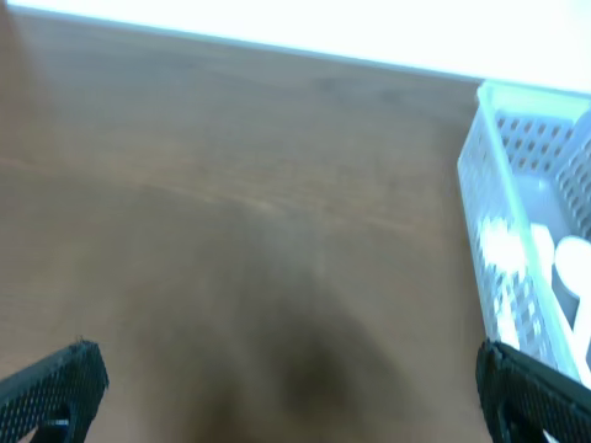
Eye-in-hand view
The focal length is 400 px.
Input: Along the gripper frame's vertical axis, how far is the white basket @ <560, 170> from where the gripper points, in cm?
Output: down: 6.2
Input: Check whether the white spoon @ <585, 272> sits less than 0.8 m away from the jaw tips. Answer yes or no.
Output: Yes
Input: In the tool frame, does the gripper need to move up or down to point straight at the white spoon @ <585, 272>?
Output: down
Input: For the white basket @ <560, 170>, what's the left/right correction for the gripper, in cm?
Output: right: 28.8
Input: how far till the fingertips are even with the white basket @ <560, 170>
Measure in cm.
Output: 32.8
